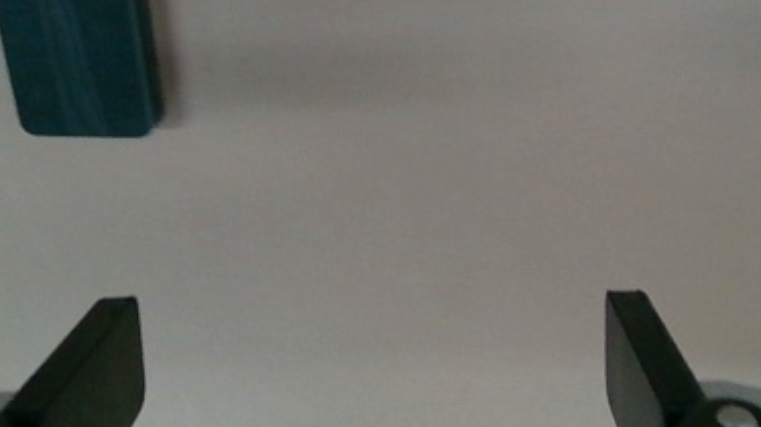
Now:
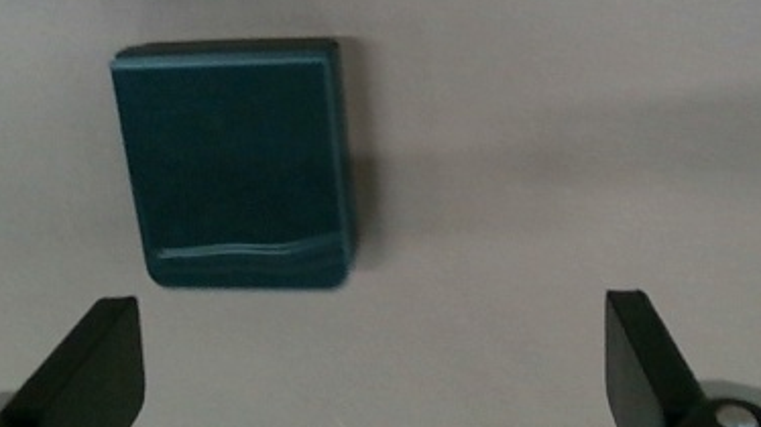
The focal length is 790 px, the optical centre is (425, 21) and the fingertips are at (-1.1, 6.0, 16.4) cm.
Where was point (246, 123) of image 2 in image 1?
[80, 24]
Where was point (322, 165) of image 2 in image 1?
[130, 56]
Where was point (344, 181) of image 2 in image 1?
[148, 67]
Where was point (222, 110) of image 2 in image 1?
[69, 16]
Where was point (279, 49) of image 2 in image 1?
out of view
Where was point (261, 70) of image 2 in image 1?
out of view
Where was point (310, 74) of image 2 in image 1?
out of view
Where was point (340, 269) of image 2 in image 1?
[144, 125]
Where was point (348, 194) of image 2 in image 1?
[152, 75]
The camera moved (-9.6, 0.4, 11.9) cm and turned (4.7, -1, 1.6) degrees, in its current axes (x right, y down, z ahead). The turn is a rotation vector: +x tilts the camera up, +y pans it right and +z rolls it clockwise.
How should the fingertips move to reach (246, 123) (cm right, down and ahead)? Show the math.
Match in image 1: (80, 24)
Lens distortion: small
Without the rotation = (80, 24) rotated by (-4.7, 1, -1.6) degrees = (96, 98)
Parallax in x = 96 − 246 = -150 px
Pixels from centre = 96 − 425 = -329 px
Depth = (focal length × move right − pixels from centre × move ahead) ÷ parallax = (790 × (-9.6) − (-329) × 11.9) ÷ (-150) = (-7584 − (-3915.1)) ÷ (-150) = -3668.9 ÷ (-150) = 24.5 cm
Right of the camera = (x − centre x) × depth ÷ focal length = (246 − 425) × 24.5 ÷ 790 = -5.6 cm
Down from the camera = (y − centre y) × depth ÷ focal length = (123 − 21) × 24.5 ÷ 790 = 3.2 cm
Offset = (right, down, depth) − fingertips = (-5.6, 3.2, 24.5) − (-1.1, 6.0, 16.4) = (-4.5, -2.8, 8.1) cm
If I closed now, would that point be between the fingertips? no
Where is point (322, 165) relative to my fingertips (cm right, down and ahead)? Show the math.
Match in image 1: (130, 56)
Lens distortion: small
Without the rotation = (130, 56) rotated by (-4.7, 1, -1.6) degrees = (145, 129)
Parallax in x = 145 − 322 = -177 px
Pixels from centre = 145 − 425 = -280 px
Depth = (focal length × move right − pixels from centre × move ahead) ÷ parallax = (790 × (-9.6) − (-280) × 11.9) ÷ (-177) = (-7584 − (-3332)) ÷ (-177) = -4252 ÷ (-177) = 24.0 cm
Right of the camera = (x − centre x) × depth ÷ focal length = (322 − 425) × 24.0 ÷ 790 = -3.1 cm
Down from the camera = (y − centre y) × depth ÷ focal length = (165 − 21) × 24.0 ÷ 790 = 4.4 cm
Offset = (right, down, depth) − fingertips = (-3.1, 4.4, 24.0) − (-1.1, 6.0, 16.4) = (-2.0, -1.6, 7.6) cm
If I closed now, would that point be between the fingertips? no
